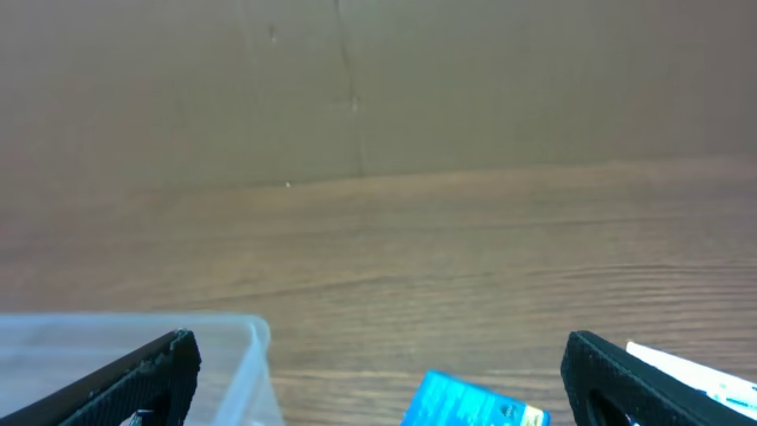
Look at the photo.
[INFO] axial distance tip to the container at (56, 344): 22 cm
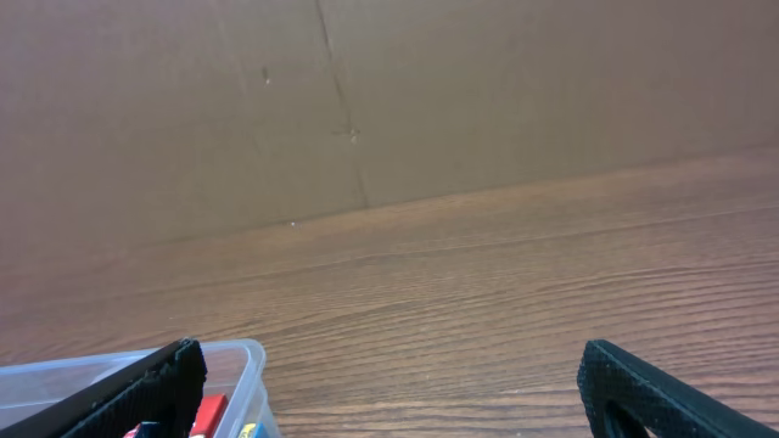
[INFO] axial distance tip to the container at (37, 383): 13 cm
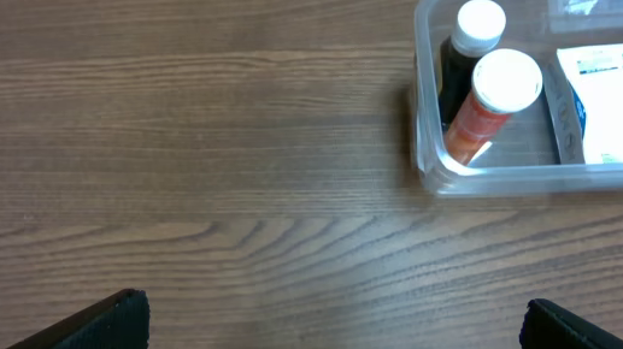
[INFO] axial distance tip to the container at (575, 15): 23 cm
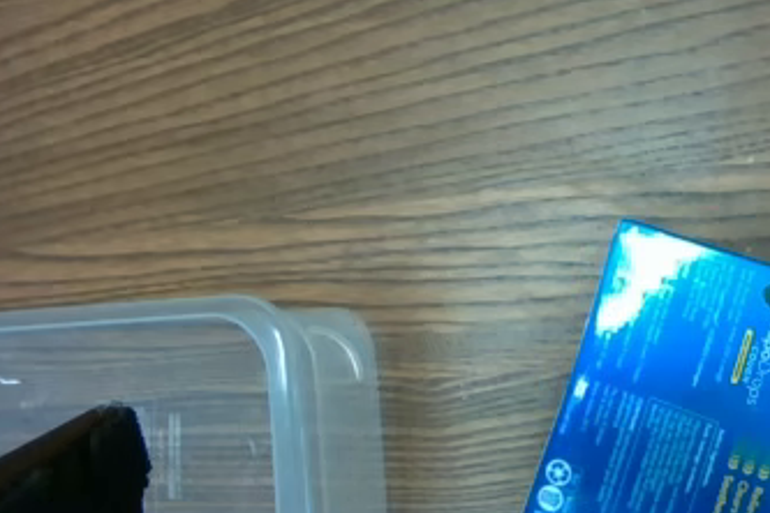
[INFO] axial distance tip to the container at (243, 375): 18 cm
